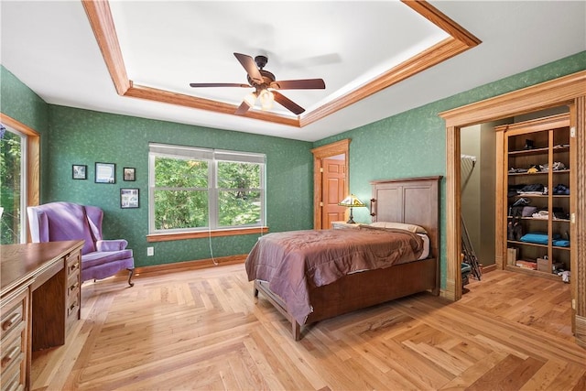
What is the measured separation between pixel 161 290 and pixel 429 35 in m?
3.95

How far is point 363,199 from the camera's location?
4219 millimetres

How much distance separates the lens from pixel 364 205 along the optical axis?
4.09 metres

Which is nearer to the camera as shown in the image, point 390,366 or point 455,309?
point 390,366

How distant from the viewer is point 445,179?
2.99m

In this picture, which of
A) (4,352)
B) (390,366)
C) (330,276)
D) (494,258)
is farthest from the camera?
(494,258)

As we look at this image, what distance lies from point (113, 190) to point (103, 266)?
1247mm

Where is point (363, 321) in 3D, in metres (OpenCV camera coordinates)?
(0.69, 1.22, 2.38)

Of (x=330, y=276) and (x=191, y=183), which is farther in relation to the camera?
(x=191, y=183)

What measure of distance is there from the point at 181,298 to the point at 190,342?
1.00m

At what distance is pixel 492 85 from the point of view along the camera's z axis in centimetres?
259

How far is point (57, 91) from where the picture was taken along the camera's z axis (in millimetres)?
2865

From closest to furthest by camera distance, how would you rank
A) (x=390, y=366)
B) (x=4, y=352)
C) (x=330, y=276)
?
(x=4, y=352), (x=390, y=366), (x=330, y=276)

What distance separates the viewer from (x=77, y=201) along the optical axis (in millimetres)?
3453

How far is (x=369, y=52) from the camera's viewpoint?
2320mm

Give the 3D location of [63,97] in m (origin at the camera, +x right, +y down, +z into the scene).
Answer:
(-2.84, -1.21, 3.06)

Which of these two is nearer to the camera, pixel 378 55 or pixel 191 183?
pixel 378 55

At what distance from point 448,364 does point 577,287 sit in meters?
1.39

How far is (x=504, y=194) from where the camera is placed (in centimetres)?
398

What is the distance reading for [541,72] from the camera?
7.42 ft

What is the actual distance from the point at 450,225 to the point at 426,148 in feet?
3.35

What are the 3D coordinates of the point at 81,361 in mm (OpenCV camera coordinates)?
(-1550, 1212, 1803)

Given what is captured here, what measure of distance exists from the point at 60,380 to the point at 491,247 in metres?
5.28
